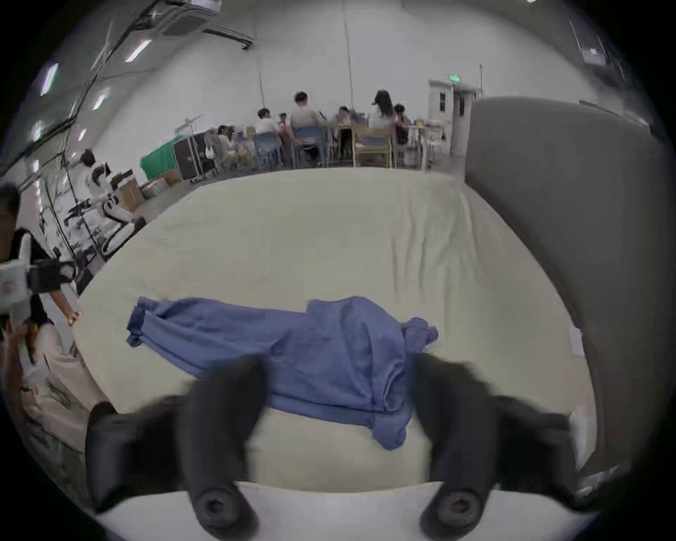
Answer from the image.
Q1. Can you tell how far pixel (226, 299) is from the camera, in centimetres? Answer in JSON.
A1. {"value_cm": 41.1}

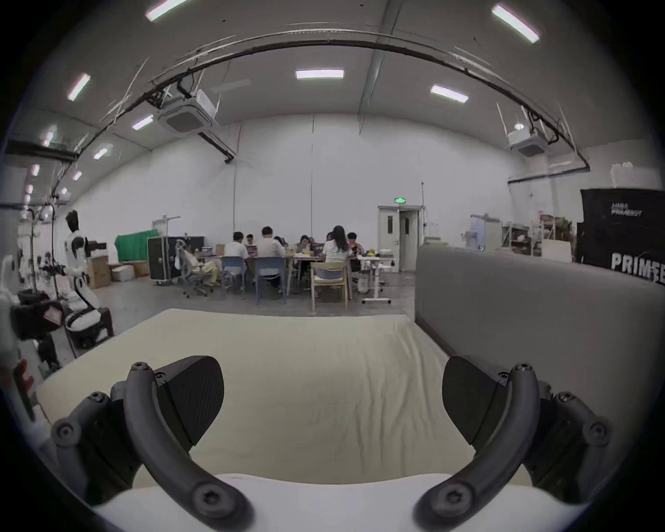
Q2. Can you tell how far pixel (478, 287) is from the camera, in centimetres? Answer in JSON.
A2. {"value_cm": 61.8}

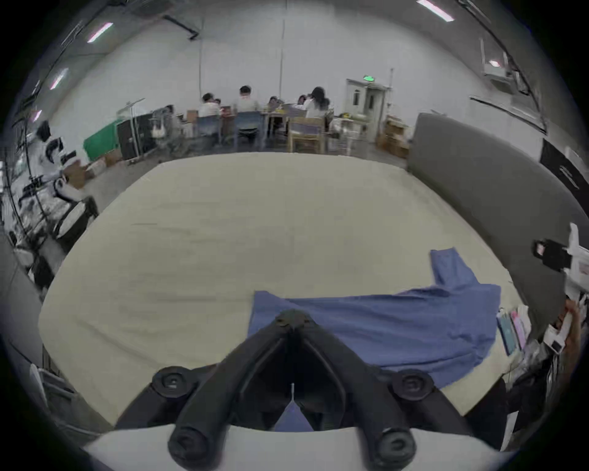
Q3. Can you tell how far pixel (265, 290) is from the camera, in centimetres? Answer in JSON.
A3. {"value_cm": 34.6}

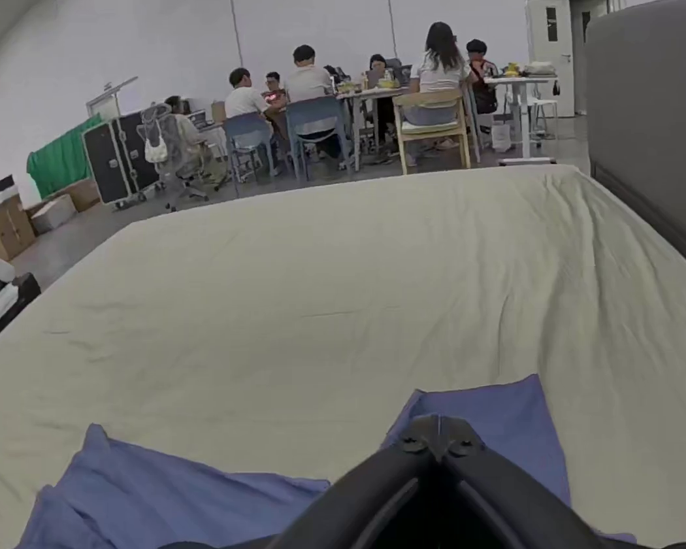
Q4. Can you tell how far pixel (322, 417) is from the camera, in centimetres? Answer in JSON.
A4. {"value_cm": 44.5}

